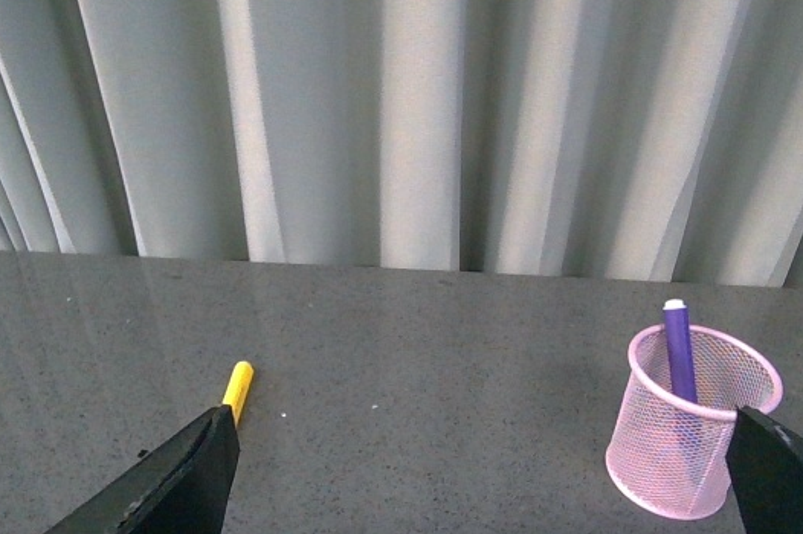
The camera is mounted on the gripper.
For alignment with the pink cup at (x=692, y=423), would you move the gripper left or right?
It's right for the pink cup at (x=692, y=423).
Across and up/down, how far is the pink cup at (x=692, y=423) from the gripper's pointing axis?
The sideways and vertical offset from the gripper's axis to the pink cup at (x=692, y=423) is 14.8 cm right and 16.5 cm down.
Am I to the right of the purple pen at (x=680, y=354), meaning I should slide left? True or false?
false
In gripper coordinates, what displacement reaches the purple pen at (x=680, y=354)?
Go 16.1 cm right, 15.8 cm down and 25.0 cm forward.
